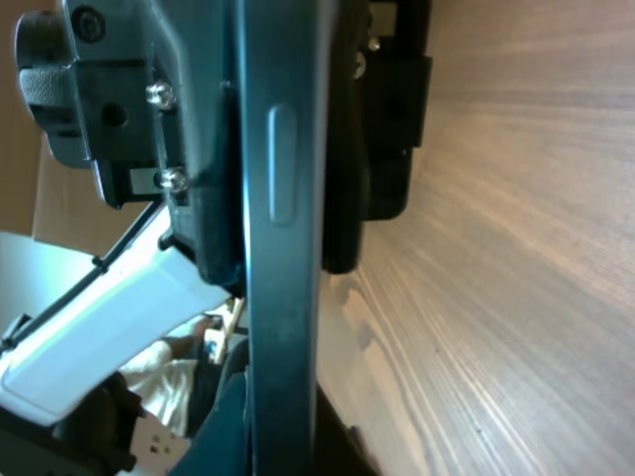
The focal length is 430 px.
what depth is pixel (487, 314) at
Report lengths in centimetres. Roughly 45.4 centimeters
Need depth of pixel (486, 236) from the camera. Report lengths in centimetres. Roughly 48.3 centimeters
Pixel (172, 352) or pixel (562, 282): which one is farther away from the camera? Pixel (172, 352)
What's the as-the-crow-flies distance from pixel (3, 127) to pixel (539, 107) (centimetres)? Roughly 97.0 centimeters
